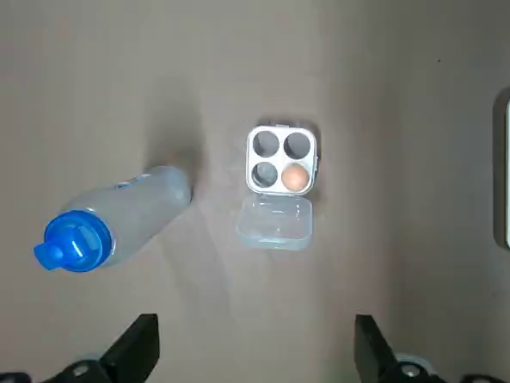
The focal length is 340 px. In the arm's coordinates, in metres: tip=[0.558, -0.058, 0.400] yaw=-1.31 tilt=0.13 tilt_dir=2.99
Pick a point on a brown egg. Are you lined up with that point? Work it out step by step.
Brown egg: at (295, 176)
Spot straight below the gripper: (287, 187)
Gap right in the picture: about 0.012 m
Gap up in the picture: about 0.017 m
Picture right, in the arm's axes = (cos(yaw), sin(yaw)) = (cos(-1.31), sin(-1.31)) = (0.258, -0.966)
Picture up, in the arm's axes = (-sin(yaw), cos(yaw)) = (0.966, 0.258)
Move = gap right * picture right + gap up * picture up = 0.012 * (0.258, -0.966) + 0.017 * (0.966, 0.258) = (0.020, -0.007) m
New position = tip + move = (0.558, -0.058) + (0.020, -0.007) = (0.578, -0.065) m
Length of the move = sqrt(0.020^2 + (-0.007)^2) = 0.021 m
Lined up (within 0.02 m)? 0.021 >= 0.02, so no
